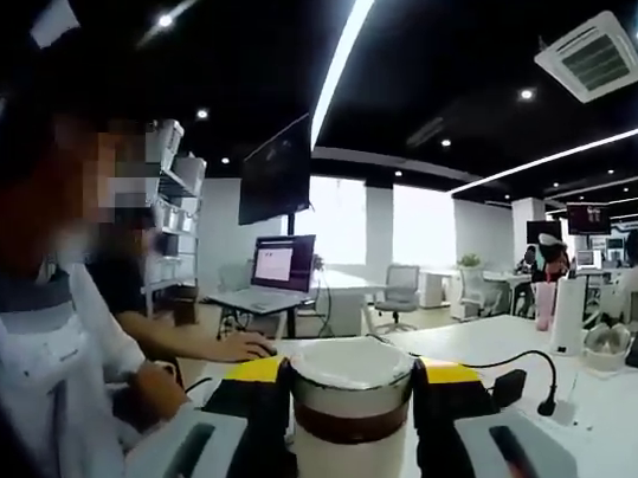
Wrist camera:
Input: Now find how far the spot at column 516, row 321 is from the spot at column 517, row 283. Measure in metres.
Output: 2.61 m.
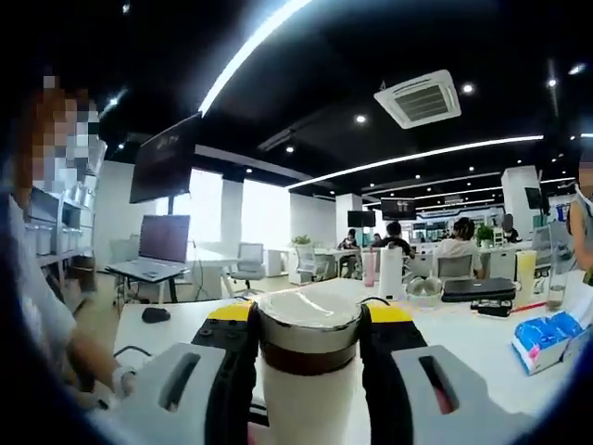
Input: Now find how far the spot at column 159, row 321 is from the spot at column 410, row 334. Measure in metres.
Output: 0.61 m.
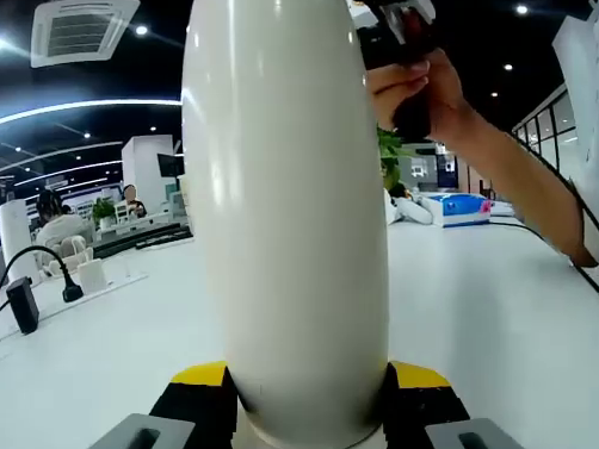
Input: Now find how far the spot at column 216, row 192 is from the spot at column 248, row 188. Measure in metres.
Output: 0.01 m.
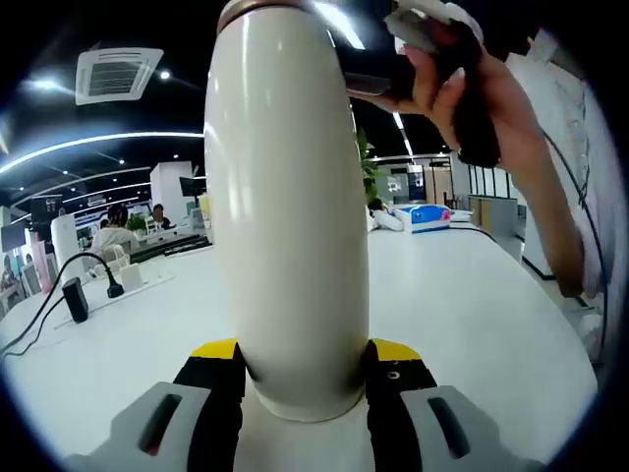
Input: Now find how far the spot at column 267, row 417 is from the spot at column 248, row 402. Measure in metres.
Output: 0.02 m.
